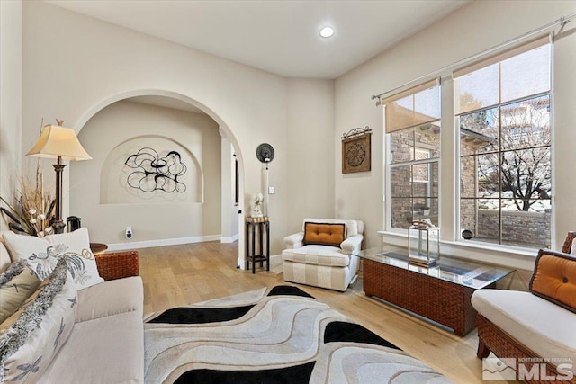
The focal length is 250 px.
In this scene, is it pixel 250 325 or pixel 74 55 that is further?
pixel 74 55

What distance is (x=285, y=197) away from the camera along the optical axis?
4.07 m

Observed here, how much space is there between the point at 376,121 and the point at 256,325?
114 inches

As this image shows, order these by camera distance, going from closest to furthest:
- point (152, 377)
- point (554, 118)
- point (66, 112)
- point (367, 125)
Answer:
point (152, 377) → point (554, 118) → point (66, 112) → point (367, 125)

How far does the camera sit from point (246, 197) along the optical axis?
146 inches

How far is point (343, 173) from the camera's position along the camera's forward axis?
3998 millimetres

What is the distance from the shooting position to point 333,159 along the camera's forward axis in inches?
165

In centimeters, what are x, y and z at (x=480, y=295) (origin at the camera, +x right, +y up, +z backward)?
(130, -70, -168)

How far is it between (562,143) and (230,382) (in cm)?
296

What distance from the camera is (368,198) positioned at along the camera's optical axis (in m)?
3.57

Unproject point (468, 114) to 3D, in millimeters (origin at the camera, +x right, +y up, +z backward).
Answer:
(1856, 796, -2568)

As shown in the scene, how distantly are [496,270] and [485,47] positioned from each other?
208 cm

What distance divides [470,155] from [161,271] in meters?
4.16

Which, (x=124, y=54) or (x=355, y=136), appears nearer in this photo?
(x=124, y=54)

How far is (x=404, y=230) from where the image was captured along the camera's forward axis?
3148 mm

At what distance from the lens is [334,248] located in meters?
3.22

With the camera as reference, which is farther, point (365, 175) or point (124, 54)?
point (365, 175)

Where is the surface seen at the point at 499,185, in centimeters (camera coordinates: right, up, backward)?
(200, 6, -235)

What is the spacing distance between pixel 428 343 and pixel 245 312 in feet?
5.07

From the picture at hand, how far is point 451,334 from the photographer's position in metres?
2.03

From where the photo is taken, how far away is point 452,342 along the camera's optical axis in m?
1.93

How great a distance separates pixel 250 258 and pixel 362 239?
1581mm

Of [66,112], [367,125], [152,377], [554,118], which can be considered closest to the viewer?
[152,377]
